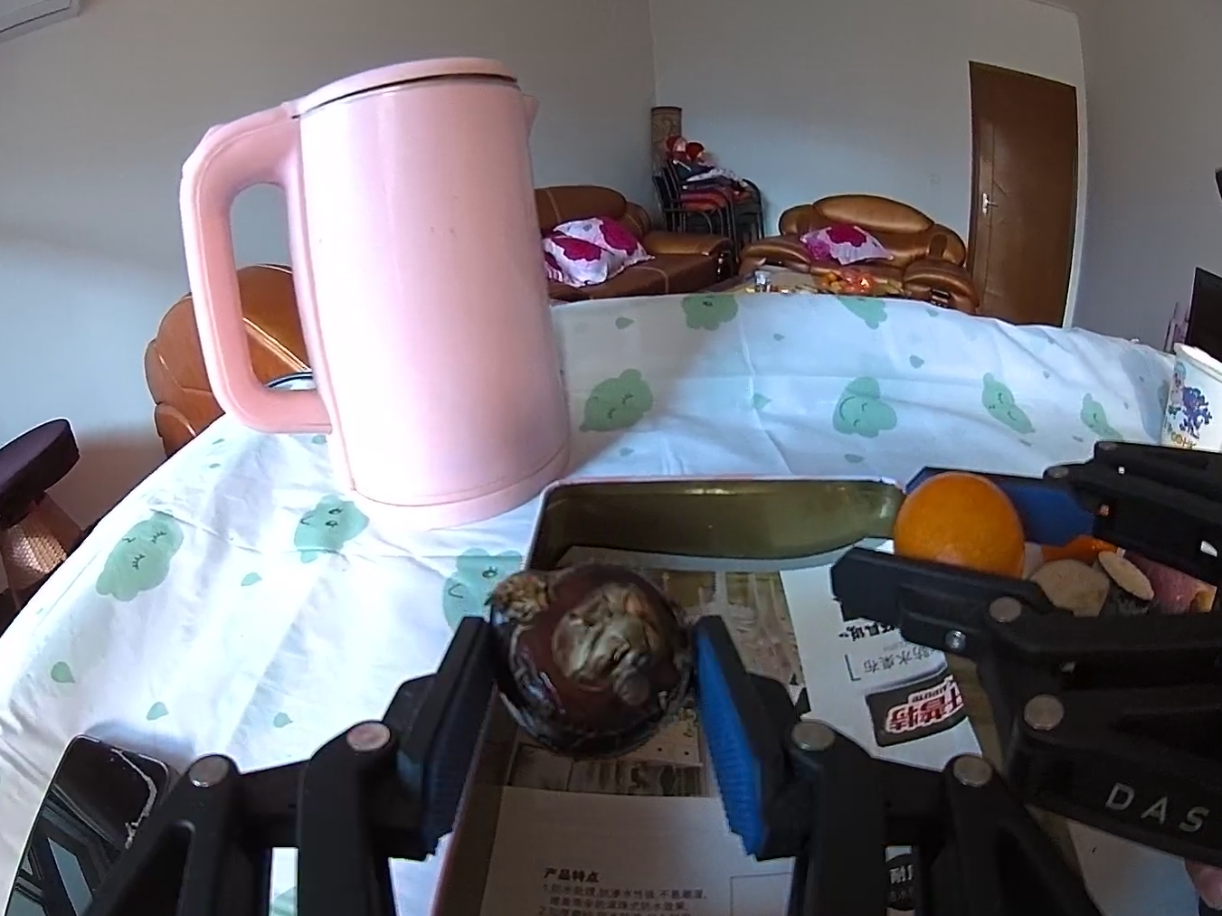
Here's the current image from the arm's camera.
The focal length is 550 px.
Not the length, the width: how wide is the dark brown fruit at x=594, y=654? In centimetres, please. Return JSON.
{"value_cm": 3.9}

